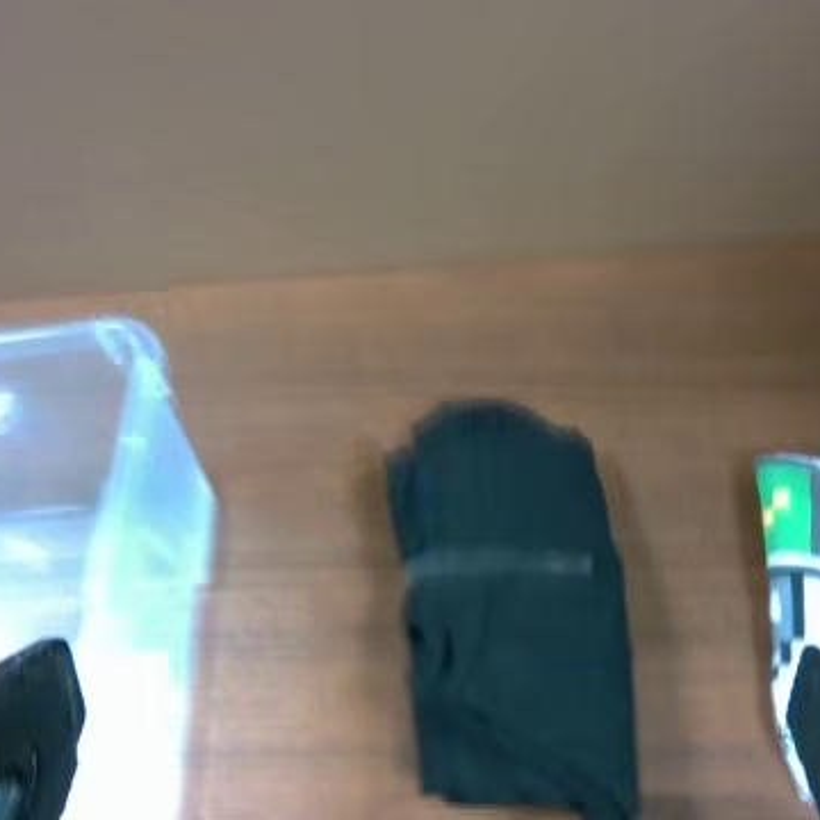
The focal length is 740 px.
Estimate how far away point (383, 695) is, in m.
0.391
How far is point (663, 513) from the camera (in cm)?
43.4
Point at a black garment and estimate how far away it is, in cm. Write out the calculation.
Pixel: (497, 502)
Edge pixels: (408, 625), (623, 600)
Size in the image = √((623 − 408)² + (625 − 600)²) = 216 px
True size ≈ 10.7 cm
Distance = focal length × true size / size in the image = 740 × 10.7 / 216 = 36.7 cm
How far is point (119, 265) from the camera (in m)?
0.537
